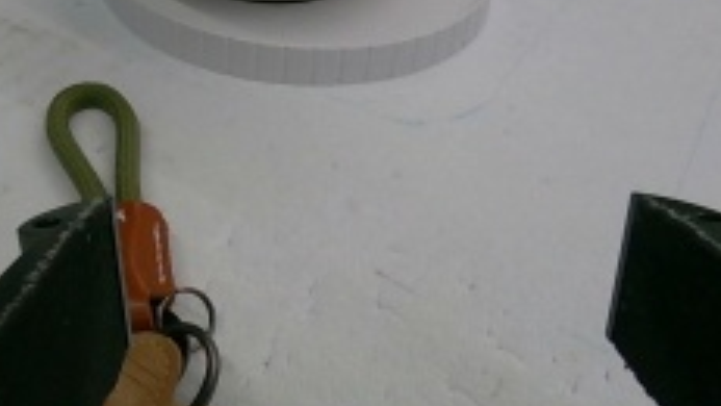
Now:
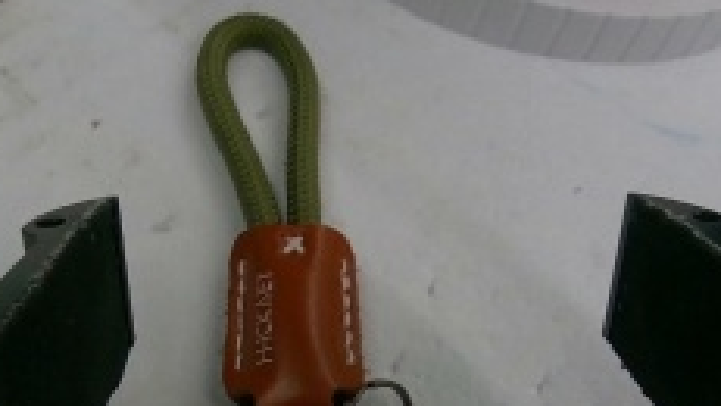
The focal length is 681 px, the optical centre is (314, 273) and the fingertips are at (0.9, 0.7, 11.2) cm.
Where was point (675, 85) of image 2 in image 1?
[406, 90]
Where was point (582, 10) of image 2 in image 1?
[323, 48]
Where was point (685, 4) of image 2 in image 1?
[405, 34]
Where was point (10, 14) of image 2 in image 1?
out of view
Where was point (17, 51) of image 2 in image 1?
out of view
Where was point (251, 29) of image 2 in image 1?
[86, 93]
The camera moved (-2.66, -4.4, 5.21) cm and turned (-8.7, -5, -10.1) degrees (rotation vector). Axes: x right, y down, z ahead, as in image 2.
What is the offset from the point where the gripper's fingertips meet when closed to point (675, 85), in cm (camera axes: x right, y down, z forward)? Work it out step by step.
Match in image 1: (406, 90)
Lens distortion: small
Corrected for the turn = (406, 90) rotated by (8.7, 5, 10.1) degrees = (517, -4)
Shift in x = 517 - 675 = -158 px
Pixels from centre = 517 - 314 = 203 px
Depth = (focal length * move right - pixels from centre * move ahead) / shift = (681 * (-2.66) - 203 * 5.21) / (-158) = (-1811.46 - 1057.63) / (-158) = -2869.09 / (-158) = 18.2 cm
Right of the camera = (x - centre x) * depth / focal length = (675 - 314) * 18.2 / 681 = 9.6 cm
Down from the camera = (y - centre y) * depth / focal length = (85 - 273) * 18.2 / 681 = -5.0 cm
From the fingertips = (right, down, depth) - fingertips = (9.6, -5.0, 18.2) - (0.9, 0.7, 11.2) = (8.7, -5.7, 7.0) cm
Between the fingers? no
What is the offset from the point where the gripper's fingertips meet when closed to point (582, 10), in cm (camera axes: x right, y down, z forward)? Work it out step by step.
Match in image 1: (323, 48)
Lens distortion: small
Corrected for the turn = (323, 48) rotated by (8.7, 5, 10.1) degrees = (437, -65)
Shift in x = 437 - 582 = -145 px
Pixels from centre = 437 - 314 = 123 px
Depth = (focal length * move right - pixels from centre * move ahead) / shift = (681 * (-2.66) - 123 * 5.21) / (-145) = (-1811.46 - 640.83) / (-145) = -2452.29 / (-145) = 16.9 cm
Right of the camera = (x - centre x) * depth / focal length = (582 - 314) * 16.9 / 681 = 6.7 cm
Down from the camera = (y - centre y) * depth / focal length = (10 - 273) * 16.9 / 681 = -6.5 cm
From the fingertips = (right, down, depth) - fingertips = (6.7, -6.5, 16.9) - (0.9, 0.7, 11.2) = (5.8, -7.2, 5.7) cm
Between the fingers? no
